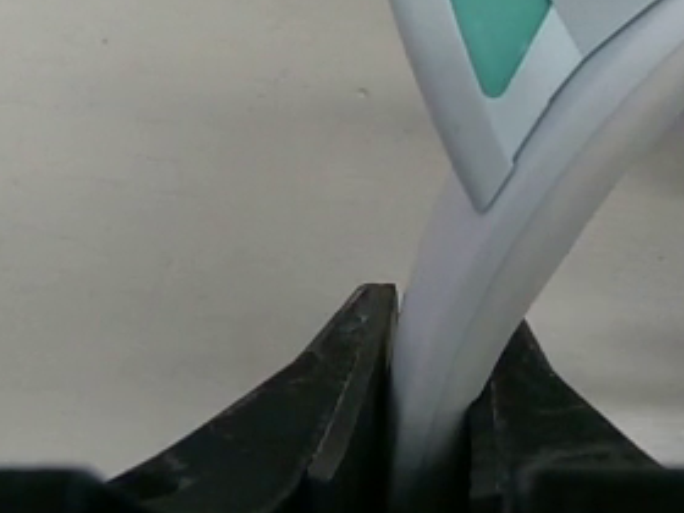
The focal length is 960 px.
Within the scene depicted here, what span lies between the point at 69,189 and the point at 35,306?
0.038 m

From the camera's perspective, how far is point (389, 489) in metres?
0.103

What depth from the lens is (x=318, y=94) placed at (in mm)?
296

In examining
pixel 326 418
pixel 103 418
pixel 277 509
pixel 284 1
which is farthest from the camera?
pixel 103 418

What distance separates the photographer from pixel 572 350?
29.8cm

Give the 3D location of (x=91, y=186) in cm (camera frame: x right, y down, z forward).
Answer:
(-7.6, -2.2, 30.7)

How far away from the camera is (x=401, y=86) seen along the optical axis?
29.3 centimetres

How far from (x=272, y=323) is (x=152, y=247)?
44 millimetres

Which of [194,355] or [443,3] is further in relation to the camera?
[194,355]

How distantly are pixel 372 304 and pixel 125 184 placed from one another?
0.613 feet

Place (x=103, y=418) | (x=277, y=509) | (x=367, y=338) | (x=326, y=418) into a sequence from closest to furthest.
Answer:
(x=277, y=509)
(x=326, y=418)
(x=367, y=338)
(x=103, y=418)

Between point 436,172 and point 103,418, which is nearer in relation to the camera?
point 436,172

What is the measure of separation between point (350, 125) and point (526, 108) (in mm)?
214

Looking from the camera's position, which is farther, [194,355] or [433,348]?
[194,355]

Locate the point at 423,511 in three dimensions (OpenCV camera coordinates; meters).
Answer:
(0.009, 0.026, 0.100)

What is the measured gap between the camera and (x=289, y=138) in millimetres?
299

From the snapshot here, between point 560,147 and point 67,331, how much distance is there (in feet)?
0.838

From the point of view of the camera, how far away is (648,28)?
0.260ft

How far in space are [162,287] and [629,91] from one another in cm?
24.4

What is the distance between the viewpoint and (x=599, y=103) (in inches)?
3.20

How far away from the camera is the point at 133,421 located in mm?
316

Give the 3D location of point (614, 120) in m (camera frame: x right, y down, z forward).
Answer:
(0.024, -0.012, 0.081)

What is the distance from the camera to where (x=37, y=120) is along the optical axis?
1.006 ft
